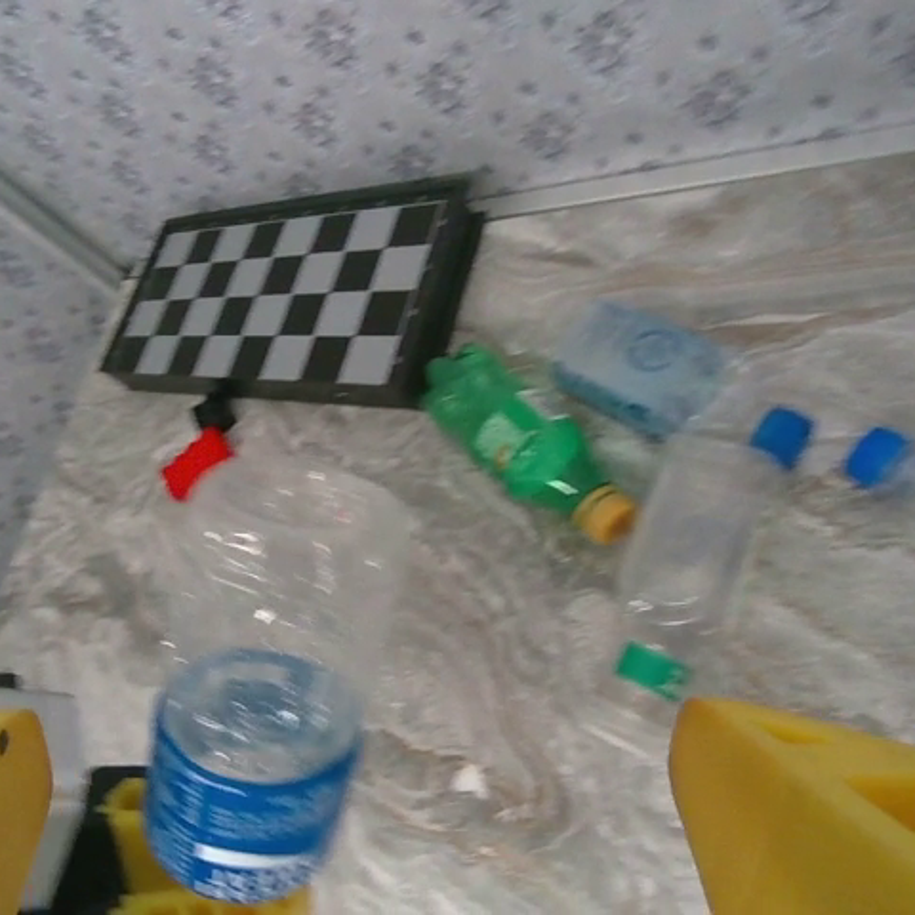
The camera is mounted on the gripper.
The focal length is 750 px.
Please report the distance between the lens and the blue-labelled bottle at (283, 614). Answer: Approximately 0.211 m.
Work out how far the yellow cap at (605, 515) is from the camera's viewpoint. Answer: Approximately 0.409 m.
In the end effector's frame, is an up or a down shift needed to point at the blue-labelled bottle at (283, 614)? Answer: Down.
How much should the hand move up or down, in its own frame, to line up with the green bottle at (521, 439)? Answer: Down: 0.104 m.
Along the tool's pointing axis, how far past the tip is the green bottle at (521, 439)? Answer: Approximately 0.329 m.
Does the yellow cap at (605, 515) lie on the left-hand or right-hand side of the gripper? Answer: Right.
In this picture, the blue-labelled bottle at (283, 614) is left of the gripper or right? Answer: Left.
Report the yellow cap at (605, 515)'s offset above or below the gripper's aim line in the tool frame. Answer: Down: 0.131 m.
